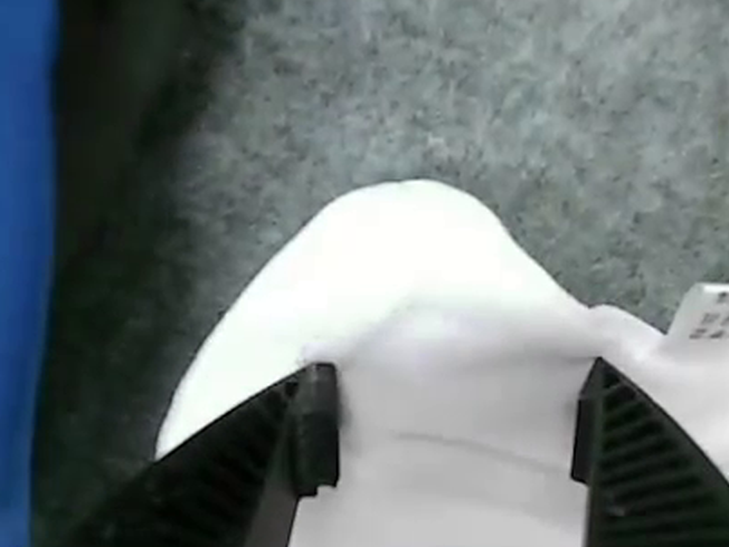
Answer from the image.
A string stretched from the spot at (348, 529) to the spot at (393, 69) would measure 7.3 cm.
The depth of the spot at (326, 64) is 12.4 cm.
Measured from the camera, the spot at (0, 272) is 8.2 cm away.
